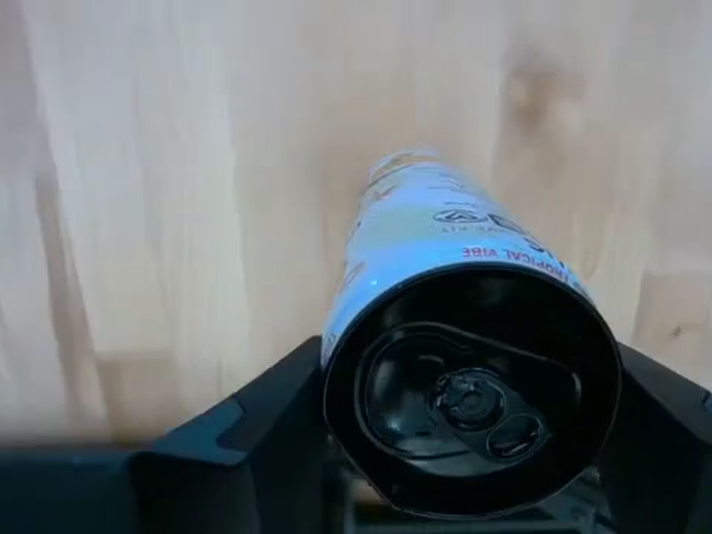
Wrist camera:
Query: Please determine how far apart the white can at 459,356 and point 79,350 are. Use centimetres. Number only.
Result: 28.4
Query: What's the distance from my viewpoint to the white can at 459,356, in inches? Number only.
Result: 3.2
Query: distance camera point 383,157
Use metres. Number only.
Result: 0.260
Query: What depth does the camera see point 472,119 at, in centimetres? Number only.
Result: 25.4
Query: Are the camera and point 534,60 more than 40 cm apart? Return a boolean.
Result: False
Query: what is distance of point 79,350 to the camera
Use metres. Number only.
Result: 0.298
